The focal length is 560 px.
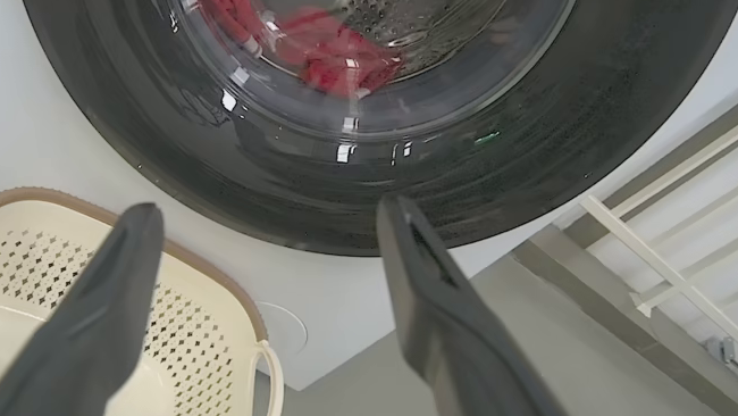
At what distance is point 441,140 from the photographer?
42.7 cm

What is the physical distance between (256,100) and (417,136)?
127mm

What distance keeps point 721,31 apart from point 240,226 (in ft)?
1.160

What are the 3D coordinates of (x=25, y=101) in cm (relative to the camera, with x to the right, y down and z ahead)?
(-27.2, -8.1, 40.4)

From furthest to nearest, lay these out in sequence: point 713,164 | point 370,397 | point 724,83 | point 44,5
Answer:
1. point 713,164
2. point 370,397
3. point 724,83
4. point 44,5

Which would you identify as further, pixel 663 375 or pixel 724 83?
pixel 663 375

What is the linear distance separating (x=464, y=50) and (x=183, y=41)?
21.5cm

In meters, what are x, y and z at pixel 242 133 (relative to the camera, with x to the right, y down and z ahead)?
(-0.093, -0.054, 0.404)

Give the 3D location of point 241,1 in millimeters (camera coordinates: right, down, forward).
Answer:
(-103, -167, 431)

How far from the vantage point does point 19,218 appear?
43.1 centimetres

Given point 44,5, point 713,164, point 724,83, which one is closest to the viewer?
point 44,5

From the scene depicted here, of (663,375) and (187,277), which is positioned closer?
(187,277)

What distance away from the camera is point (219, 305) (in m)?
0.538

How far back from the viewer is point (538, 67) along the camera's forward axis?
0.393 meters

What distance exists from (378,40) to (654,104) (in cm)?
20.3

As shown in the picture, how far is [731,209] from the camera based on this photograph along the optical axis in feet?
4.855

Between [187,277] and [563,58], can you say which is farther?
[187,277]

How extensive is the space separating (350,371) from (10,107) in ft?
1.761

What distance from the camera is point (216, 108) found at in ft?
1.286

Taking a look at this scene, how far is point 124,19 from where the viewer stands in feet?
1.112

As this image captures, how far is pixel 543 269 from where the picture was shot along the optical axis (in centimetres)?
142.6

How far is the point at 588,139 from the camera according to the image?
1.335ft

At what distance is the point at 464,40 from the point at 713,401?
153.0cm
